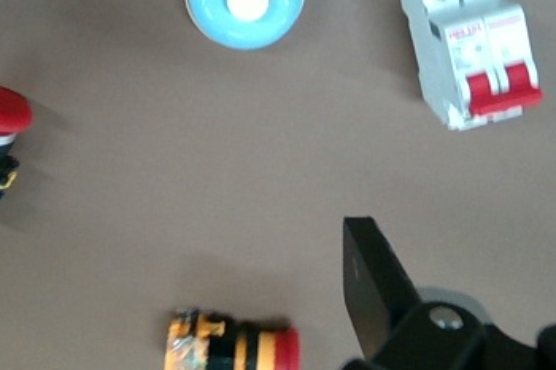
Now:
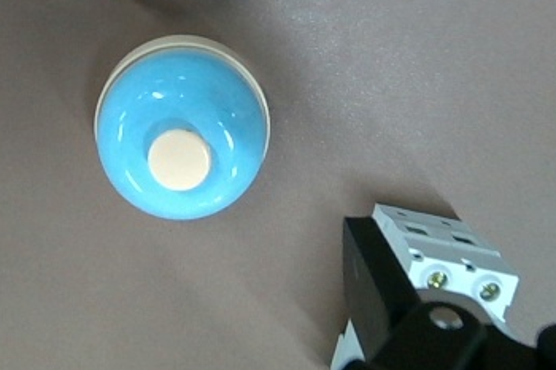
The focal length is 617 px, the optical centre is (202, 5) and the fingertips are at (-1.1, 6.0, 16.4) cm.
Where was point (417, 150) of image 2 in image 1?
out of view
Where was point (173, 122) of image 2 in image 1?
out of view
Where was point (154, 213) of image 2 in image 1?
[253, 45]
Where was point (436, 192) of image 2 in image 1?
out of view
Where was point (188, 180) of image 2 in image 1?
[260, 9]
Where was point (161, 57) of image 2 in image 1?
out of view
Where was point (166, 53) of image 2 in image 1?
out of view
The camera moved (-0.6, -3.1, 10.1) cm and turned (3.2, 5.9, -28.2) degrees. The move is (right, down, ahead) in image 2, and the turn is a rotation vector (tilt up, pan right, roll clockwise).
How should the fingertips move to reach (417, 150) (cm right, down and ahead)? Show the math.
In image 1: out of view, so can't triangulate
Depth by eye ≈ 23.1 cm
Right of the camera = (x - centre x) × depth / focal length = (417 - 202) × 23.1 / 617 = 8.0 cm
Down from the camera = (y - centre y) × depth / focal length = (150 - 5) × 23.1 / 617 = 5.4 cm
Offset = (right, down, depth) - fingertips = (8.0, 5.4, 23.1) - (-1.1, 6.0, 16.4) = (9.1, -0.6, 6.7) cm
Would closing now pinch that exact spot? no
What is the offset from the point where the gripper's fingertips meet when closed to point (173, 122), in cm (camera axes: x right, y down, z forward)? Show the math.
In image 1: out of view, so can't triangulate
Depth by eye ≈ 19.2 cm
Right of the camera = (x - centre x) × depth / focal length = (173 - 202) × 19.2 / 617 = -0.9 cm
Down from the camera = (y - centre y) × depth / focal length = (122 - 5) × 19.2 / 617 = 3.6 cm
Offset = (right, down, depth) - fingertips = (-0.9, 3.6, 19.2) - (-1.1, 6.0, 16.4) = (0.2, -2.4, 2.8) cm
Would closing now pinch that exact spot? no
